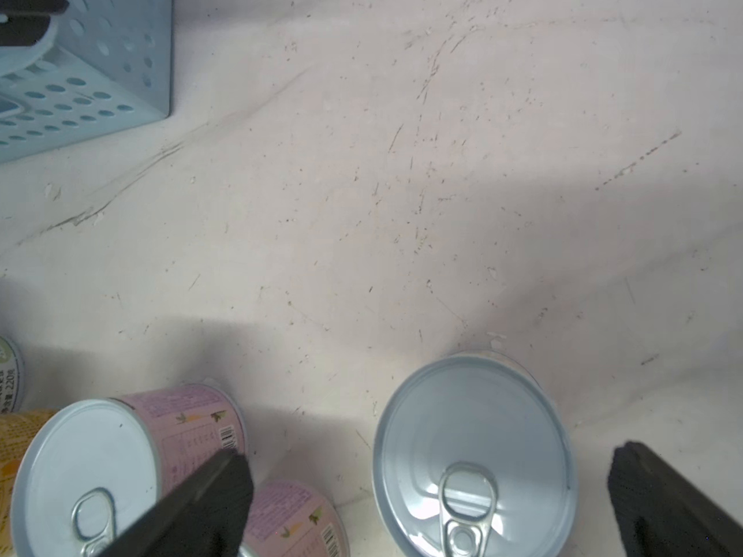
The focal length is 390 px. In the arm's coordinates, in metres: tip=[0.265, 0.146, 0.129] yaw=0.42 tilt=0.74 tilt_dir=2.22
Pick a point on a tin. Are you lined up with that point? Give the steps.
Tin: at (473, 463)
Spot straight below the gripper: (457, 426)
Error right in the image ~ 0.005 m
Error up in the image ~ -0.011 m
Image right, in the arm's axes = (cos(yaw), sin(yaw)) = (cos(0.42), sin(0.42)) = (0.913, 0.408)
Image up, in the arm's axes = (-sin(yaw), cos(yaw)) = (-0.408, 0.913)
Move = error right * image right + error up * image up = 0.005 * (0.913, 0.408) + (-0.011) * (-0.408, 0.913) = (0.009, -0.008) m
Target = tip + move = (0.265, 0.146) + (0.009, -0.008) = (0.274, 0.138) m
Distance to move = sqrt(0.009**2 + (-0.008)**2) = 0.012 m
Lined up (within 0.02 m)? 0.012 < 0.02, so yes
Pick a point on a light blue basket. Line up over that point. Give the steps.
Light blue basket: at (76, 88)
Spot straight below the gripper: (457, 426)
Error right in the image ~ -0.230 m
Error up in the image ~ 0.169 m
Image right, in the arm's axes = (cos(yaw), sin(yaw)) = (cos(0.42), sin(0.42)) = (0.913, 0.408)
Image up, in the arm's axes = (-sin(yaw), cos(yaw)) = (-0.408, 0.913)
Move = error right * image right + error up * image up = -0.230 * (0.913, 0.408) + 0.169 * (-0.408, 0.913) = (-0.279, 0.060) m
Target = tip + move = (0.265, 0.146) + (-0.279, 0.060) = (-0.014, 0.206) m
Distance to move = sqrt((-0.279)**2 + 0.060**2) = 0.285 m
Lined up to begin with (within 0.02 m)? 0.285 >= 0.02, so no
